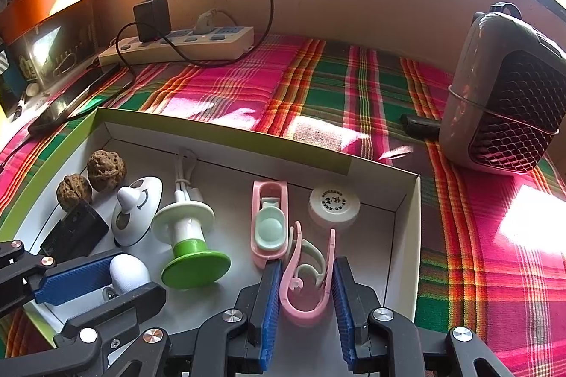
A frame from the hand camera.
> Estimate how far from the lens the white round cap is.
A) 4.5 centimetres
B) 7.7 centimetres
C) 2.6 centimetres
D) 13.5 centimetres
D
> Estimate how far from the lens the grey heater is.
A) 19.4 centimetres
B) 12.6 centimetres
B
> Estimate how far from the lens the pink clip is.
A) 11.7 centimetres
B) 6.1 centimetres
A
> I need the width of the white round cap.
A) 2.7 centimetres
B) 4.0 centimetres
A
